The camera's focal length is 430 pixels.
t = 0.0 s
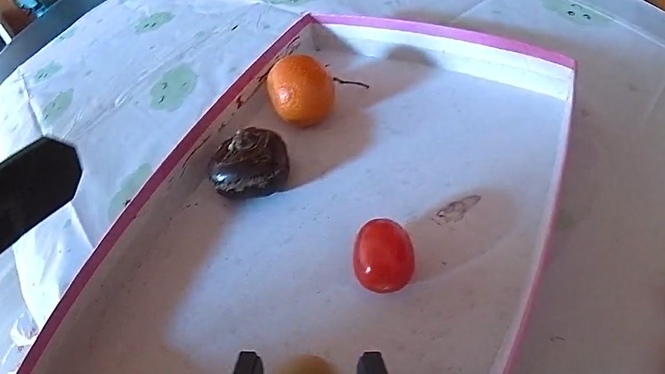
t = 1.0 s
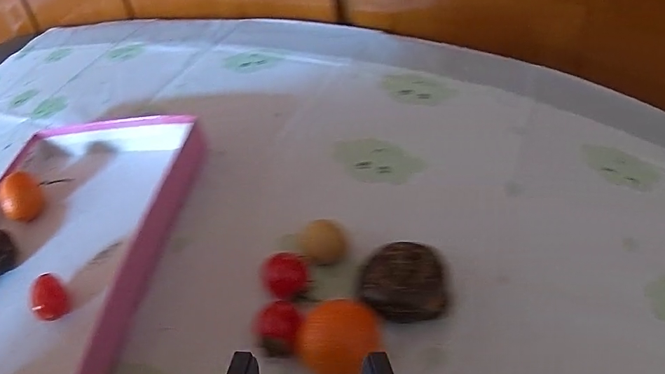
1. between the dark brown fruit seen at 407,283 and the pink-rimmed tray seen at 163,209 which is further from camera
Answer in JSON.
{"result": "pink-rimmed tray"}
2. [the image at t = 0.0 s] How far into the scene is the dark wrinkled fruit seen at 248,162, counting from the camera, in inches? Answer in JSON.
{"result_in": 8}
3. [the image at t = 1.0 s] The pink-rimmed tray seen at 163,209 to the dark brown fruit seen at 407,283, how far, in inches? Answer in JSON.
{"result_in": 6}
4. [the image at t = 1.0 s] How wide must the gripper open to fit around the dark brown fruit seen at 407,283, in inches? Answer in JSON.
{"result_in": 2}
